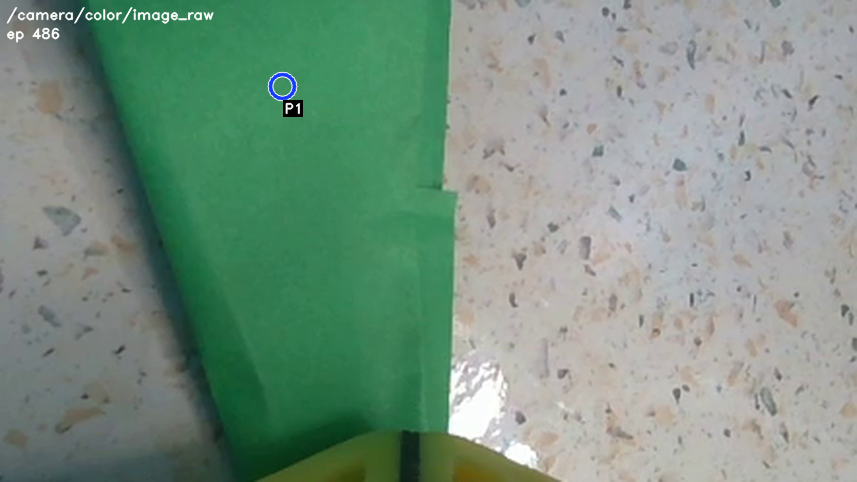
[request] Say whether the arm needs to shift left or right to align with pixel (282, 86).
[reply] left
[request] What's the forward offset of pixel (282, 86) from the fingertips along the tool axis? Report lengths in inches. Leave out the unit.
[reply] 0.9
